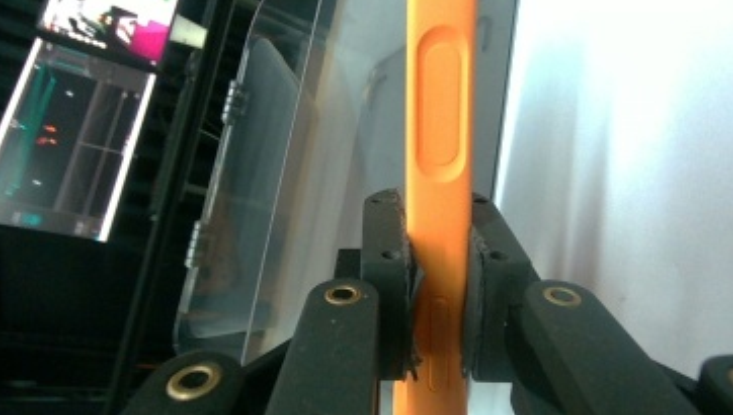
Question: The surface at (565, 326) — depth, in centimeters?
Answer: 6.3 cm

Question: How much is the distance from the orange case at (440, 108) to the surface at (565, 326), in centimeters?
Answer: 4.4 cm

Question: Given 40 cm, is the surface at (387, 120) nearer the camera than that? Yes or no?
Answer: Yes

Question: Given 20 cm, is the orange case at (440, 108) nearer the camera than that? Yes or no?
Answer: Yes

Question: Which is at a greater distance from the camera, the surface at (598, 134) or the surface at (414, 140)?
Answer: The surface at (598, 134)

